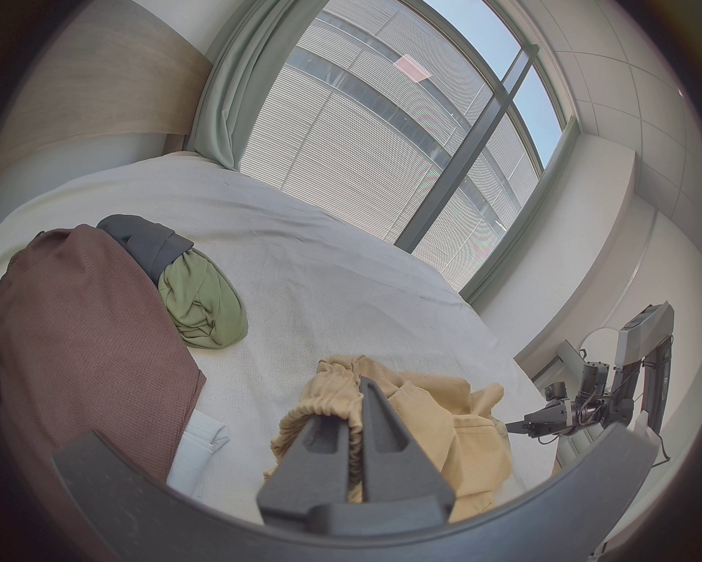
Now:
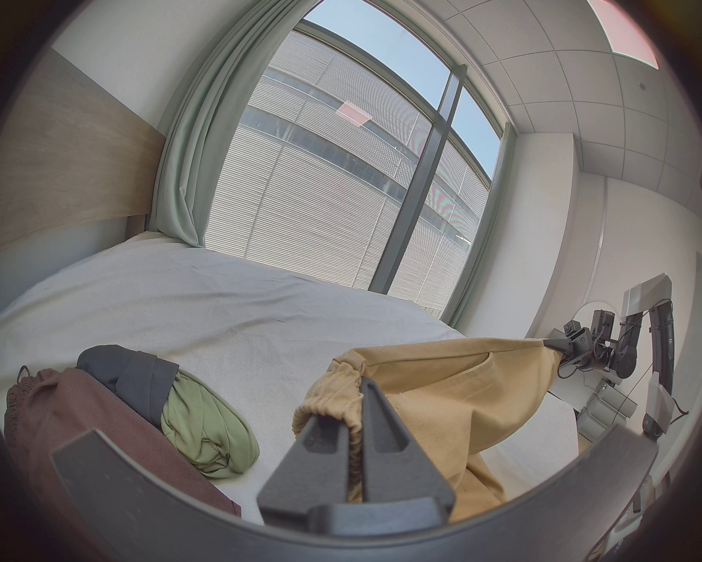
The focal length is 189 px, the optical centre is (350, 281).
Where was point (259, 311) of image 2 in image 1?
[282, 229]
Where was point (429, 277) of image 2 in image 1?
[455, 252]
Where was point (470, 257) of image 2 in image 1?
[502, 244]
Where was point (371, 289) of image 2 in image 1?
[395, 244]
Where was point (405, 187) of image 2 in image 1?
[451, 154]
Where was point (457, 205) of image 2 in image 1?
[504, 190]
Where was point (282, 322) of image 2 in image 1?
[302, 243]
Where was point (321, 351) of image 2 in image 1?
[334, 274]
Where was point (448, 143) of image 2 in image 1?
[506, 119]
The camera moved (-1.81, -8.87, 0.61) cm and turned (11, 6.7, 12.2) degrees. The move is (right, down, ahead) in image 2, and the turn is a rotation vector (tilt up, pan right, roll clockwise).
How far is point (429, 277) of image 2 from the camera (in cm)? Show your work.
Match in image 1: (455, 252)
Lens distortion: too large to triangulate
Estimated depth ≈ 176.5 cm
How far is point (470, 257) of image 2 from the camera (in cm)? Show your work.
Match in image 1: (502, 244)
Lens distortion: too large to triangulate
Estimated depth ≈ 179.7 cm
